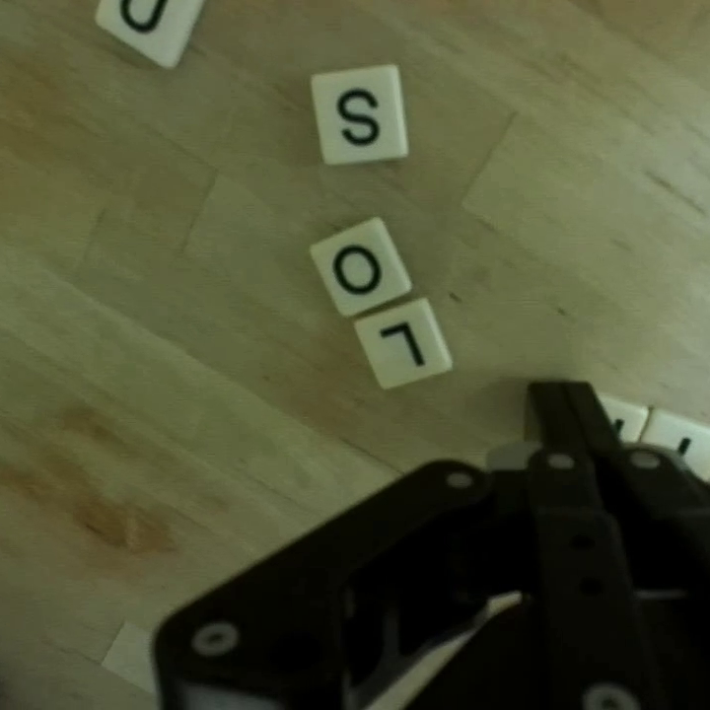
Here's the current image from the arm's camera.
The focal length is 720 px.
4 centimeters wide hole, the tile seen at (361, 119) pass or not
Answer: yes
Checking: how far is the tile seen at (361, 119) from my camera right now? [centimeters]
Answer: Its depth is about 15.4 centimeters.
